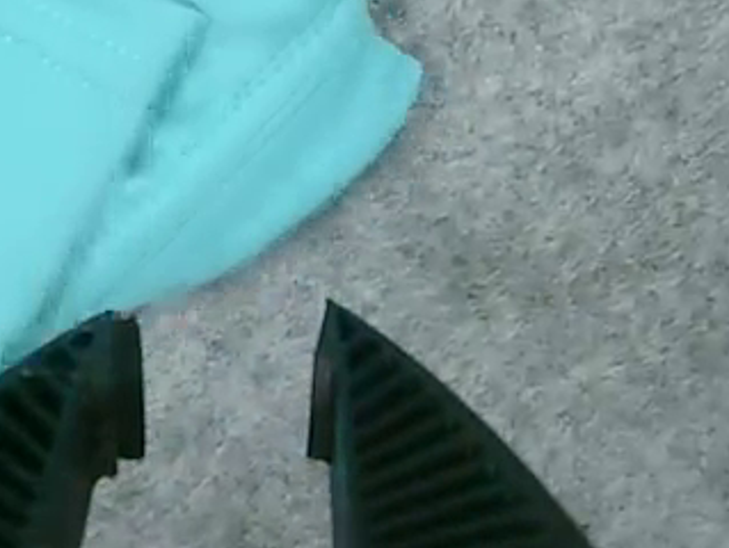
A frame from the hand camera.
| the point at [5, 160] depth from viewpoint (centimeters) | 18.4 |
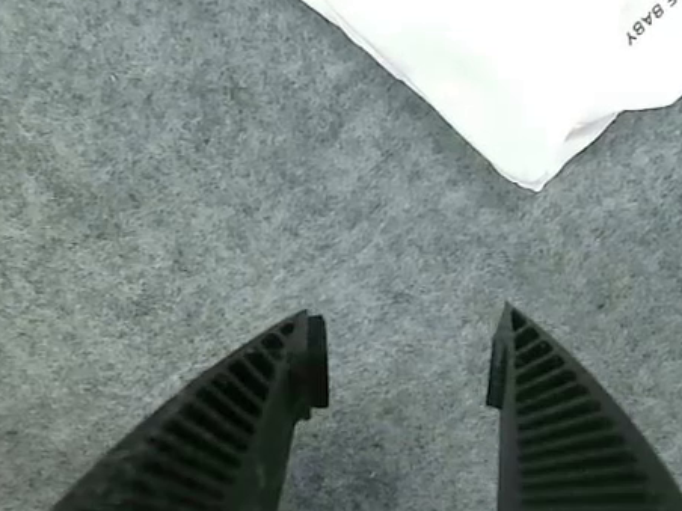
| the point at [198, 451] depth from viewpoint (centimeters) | 9.7 |
